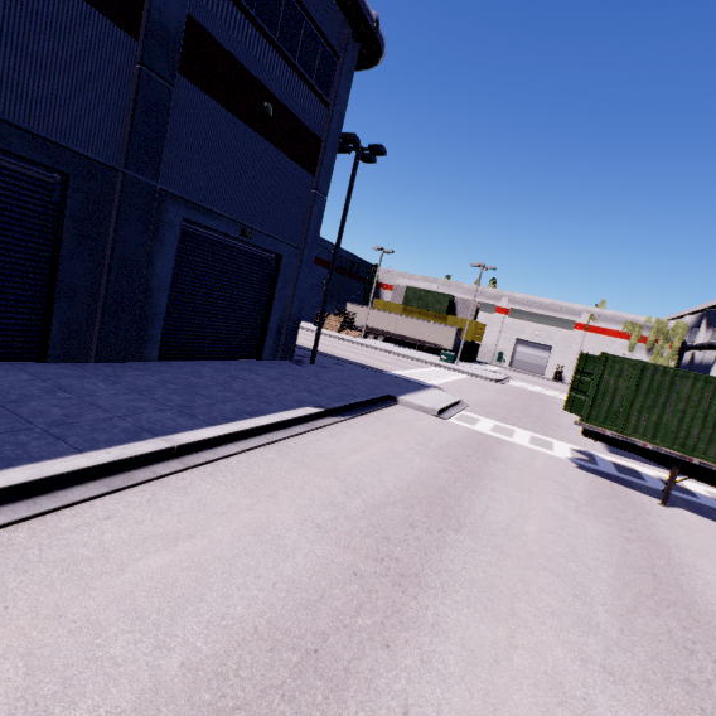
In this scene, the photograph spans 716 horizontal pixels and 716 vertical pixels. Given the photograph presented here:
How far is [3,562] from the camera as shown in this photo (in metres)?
3.97

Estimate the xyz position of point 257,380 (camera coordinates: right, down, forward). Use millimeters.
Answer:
(-3218, 731, 13083)

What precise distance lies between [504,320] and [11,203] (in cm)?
5933

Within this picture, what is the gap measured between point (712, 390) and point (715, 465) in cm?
188

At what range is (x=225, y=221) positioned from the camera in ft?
44.5

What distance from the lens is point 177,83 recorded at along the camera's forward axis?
433 inches

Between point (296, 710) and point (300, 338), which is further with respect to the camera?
point (300, 338)

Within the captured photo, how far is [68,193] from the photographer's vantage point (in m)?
9.44

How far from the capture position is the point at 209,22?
11381mm

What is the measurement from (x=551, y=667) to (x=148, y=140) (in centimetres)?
1311

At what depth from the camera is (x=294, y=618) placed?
4.06 meters

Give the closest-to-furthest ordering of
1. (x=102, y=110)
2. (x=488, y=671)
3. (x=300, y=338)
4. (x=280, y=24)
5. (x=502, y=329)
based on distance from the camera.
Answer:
(x=488, y=671) → (x=102, y=110) → (x=280, y=24) → (x=300, y=338) → (x=502, y=329)

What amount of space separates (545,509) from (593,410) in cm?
472

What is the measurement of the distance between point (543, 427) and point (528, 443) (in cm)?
433

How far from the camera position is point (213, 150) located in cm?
1251

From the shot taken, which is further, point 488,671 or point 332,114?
point 332,114

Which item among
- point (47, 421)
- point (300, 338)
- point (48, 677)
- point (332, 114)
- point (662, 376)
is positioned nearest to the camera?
point (48, 677)

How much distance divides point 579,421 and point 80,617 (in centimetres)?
1226

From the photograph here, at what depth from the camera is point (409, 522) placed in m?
6.56

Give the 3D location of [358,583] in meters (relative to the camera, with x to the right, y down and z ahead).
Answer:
(0.01, 2.71, 4.81)

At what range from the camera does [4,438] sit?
19.1 feet

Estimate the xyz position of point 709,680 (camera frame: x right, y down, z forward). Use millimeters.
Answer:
(4029, 3698, 4471)
